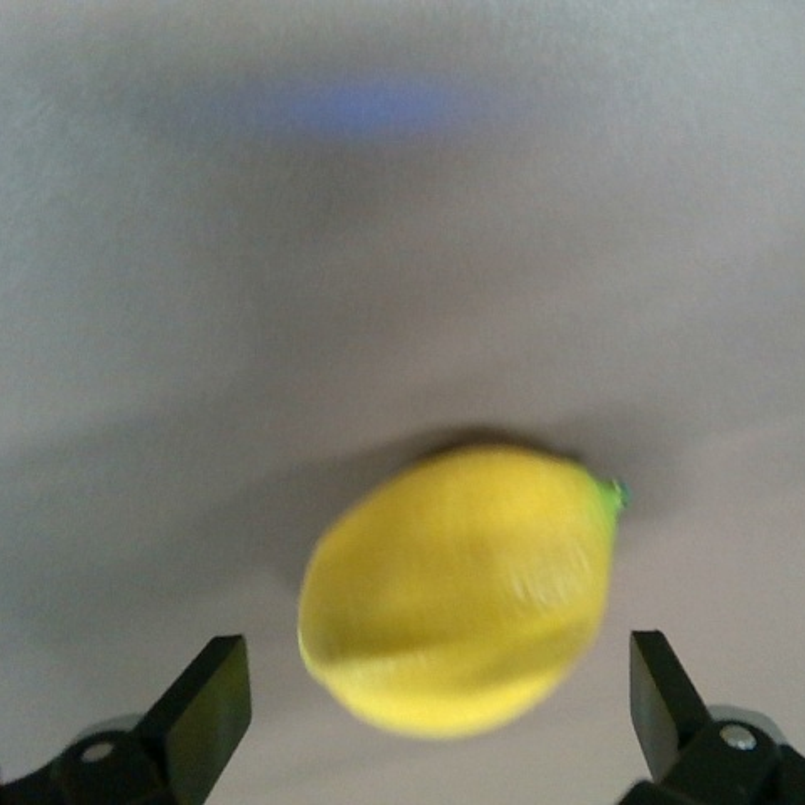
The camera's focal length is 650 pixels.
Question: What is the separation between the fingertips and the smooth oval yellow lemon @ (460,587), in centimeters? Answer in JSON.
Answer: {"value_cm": 3.4}

